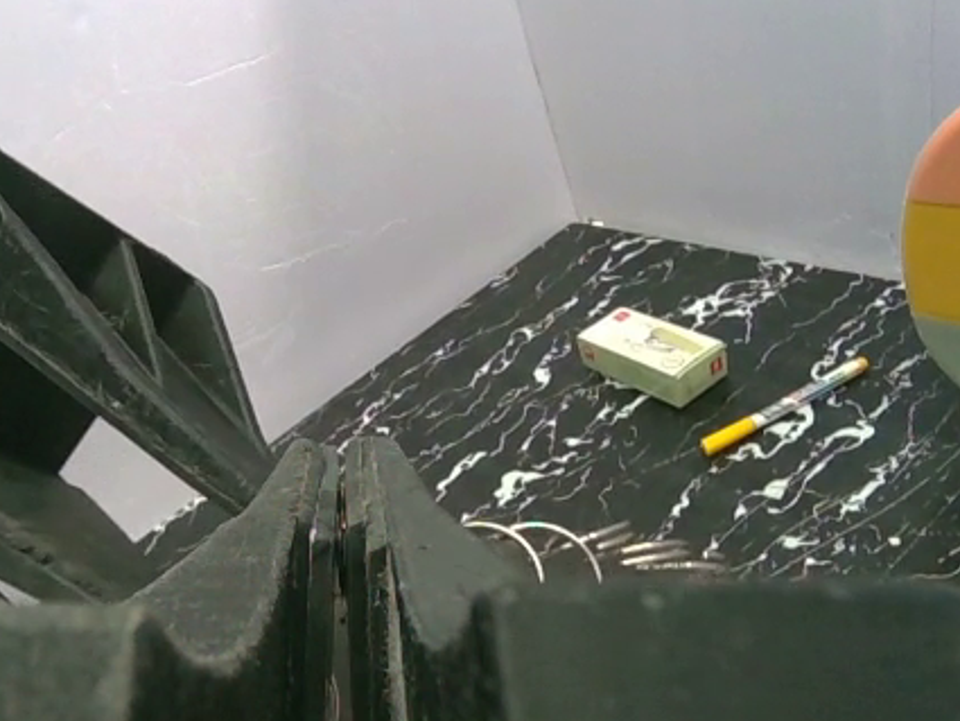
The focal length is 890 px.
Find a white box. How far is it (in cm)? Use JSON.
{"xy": [672, 362], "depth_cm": 68.6}
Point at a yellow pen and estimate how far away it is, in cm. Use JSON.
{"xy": [843, 374], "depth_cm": 65.0}
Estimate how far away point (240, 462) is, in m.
0.157
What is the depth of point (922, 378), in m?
0.624
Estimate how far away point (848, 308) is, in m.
0.718
